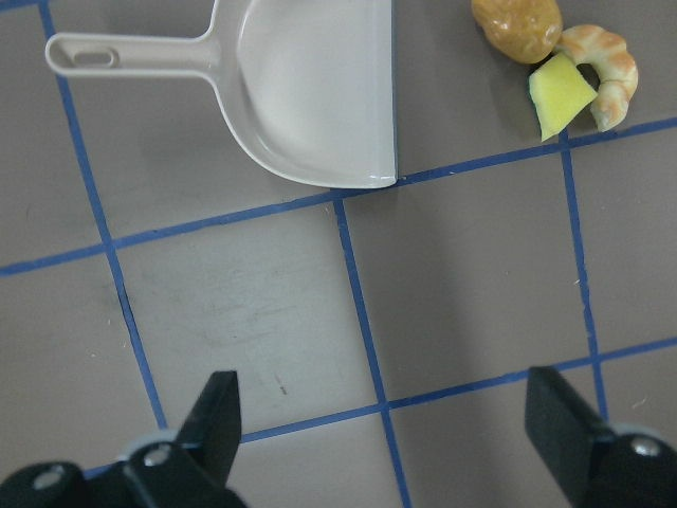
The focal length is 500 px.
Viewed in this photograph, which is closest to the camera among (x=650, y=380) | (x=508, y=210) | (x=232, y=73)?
(x=232, y=73)

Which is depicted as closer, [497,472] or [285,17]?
[285,17]

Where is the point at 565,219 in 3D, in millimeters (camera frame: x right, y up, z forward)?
(228, 34, 517)

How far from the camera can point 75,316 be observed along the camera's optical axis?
0.51 metres

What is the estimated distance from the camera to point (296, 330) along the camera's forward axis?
525mm

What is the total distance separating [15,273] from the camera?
1.658 feet

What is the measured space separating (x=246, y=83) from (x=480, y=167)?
248 millimetres

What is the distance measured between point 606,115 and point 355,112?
244mm

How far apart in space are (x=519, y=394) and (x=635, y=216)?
0.23 meters

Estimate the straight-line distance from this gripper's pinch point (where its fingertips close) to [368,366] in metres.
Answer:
0.38

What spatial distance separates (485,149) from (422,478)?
14.47 inches

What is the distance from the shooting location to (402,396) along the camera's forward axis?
54.0 cm

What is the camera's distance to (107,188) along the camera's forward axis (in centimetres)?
49.5

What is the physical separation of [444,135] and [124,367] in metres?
0.41

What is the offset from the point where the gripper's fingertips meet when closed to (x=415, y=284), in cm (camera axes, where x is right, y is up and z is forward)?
(6.0, 0.5, 36.2)

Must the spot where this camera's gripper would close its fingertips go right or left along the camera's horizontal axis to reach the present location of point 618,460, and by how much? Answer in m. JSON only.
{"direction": "right", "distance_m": 0.039}

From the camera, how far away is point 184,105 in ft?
1.59

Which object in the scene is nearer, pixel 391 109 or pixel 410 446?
pixel 391 109

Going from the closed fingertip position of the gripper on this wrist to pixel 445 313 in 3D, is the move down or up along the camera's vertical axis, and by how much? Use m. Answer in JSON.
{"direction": "down", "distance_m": 0.027}

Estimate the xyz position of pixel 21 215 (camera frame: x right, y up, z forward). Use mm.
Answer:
(-328, 37, 497)

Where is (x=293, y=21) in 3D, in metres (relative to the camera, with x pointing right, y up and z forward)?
(-0.051, 0.221, 0.472)

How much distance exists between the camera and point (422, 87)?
1.615 ft

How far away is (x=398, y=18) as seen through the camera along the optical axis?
481mm

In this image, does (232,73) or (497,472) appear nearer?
(232,73)

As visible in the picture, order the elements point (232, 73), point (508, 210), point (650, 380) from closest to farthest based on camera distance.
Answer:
point (232, 73) → point (508, 210) → point (650, 380)

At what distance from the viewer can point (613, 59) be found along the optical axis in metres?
0.47

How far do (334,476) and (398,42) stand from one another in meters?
0.47
